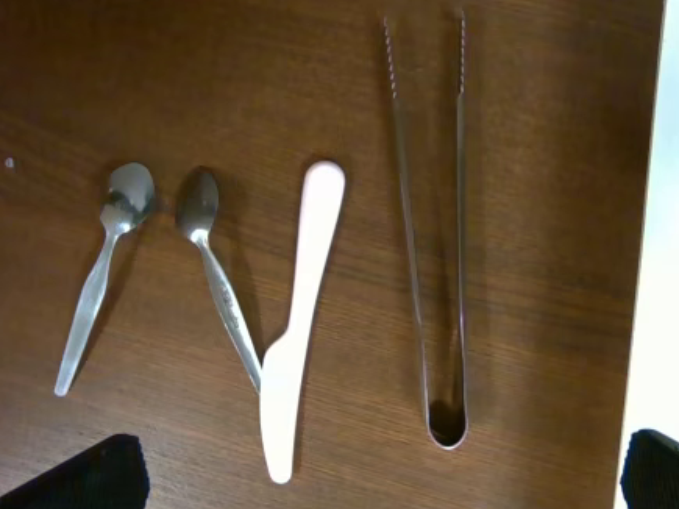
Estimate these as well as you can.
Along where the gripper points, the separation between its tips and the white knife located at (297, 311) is 0.171 meters.
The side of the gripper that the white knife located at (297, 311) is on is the left.
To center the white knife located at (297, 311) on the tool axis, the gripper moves 0.049 meters to the left and 0.065 meters down.
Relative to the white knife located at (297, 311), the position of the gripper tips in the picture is lower.
